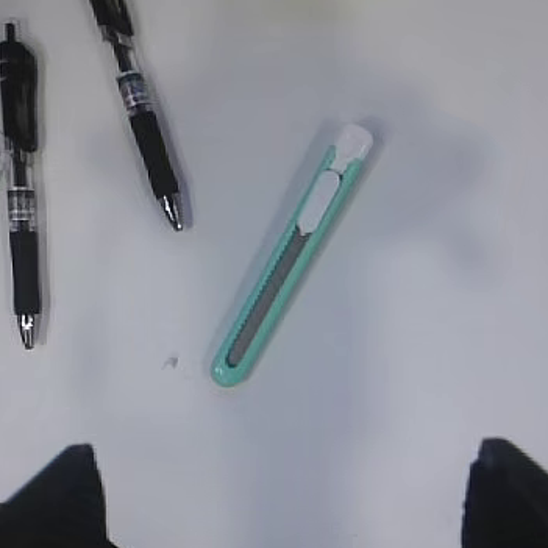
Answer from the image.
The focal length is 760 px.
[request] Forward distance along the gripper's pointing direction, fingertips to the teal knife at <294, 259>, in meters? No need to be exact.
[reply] 0.21
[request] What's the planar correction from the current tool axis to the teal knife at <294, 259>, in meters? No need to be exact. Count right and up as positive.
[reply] 0.01, -0.05
